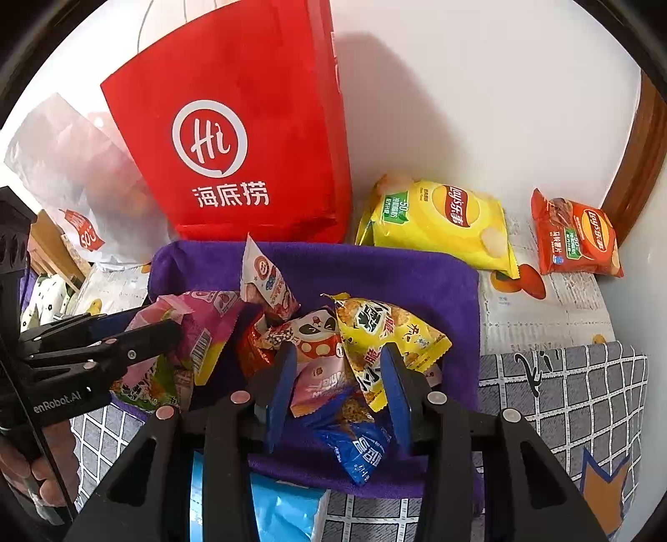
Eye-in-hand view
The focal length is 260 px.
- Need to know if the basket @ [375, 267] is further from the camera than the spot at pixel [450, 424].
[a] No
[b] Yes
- [b]
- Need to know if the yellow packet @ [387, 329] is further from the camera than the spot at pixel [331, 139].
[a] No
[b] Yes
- [a]
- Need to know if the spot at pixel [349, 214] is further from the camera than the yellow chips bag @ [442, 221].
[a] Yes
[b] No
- [a]
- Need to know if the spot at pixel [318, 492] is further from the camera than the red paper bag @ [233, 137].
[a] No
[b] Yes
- [a]
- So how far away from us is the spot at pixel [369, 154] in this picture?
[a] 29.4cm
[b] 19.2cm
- [a]
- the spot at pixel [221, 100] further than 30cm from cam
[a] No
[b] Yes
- [a]
